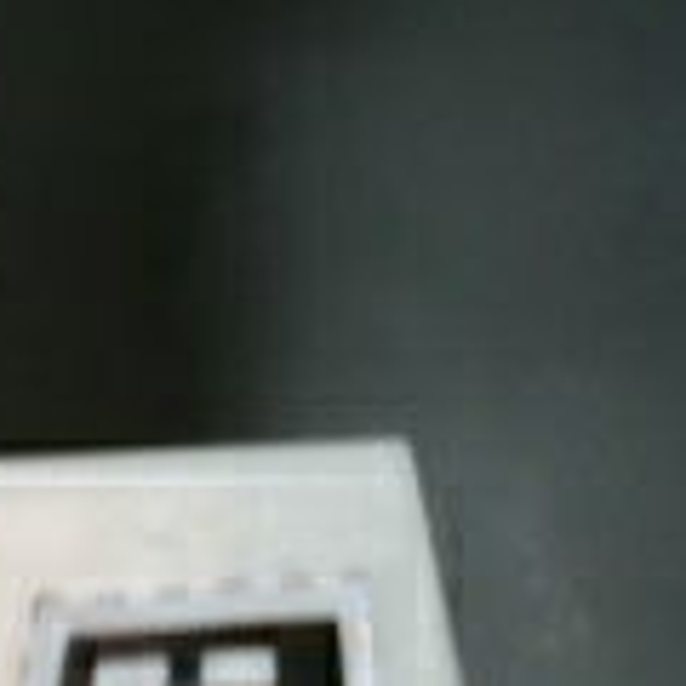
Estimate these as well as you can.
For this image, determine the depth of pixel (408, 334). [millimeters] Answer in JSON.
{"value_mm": 134}
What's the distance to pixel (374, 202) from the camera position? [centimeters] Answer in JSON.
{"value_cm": 12.9}
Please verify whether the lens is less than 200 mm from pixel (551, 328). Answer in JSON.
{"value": true}
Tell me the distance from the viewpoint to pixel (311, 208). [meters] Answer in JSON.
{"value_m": 0.128}
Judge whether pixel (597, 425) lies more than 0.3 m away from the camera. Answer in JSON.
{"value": false}
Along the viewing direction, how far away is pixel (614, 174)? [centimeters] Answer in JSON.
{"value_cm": 13.3}
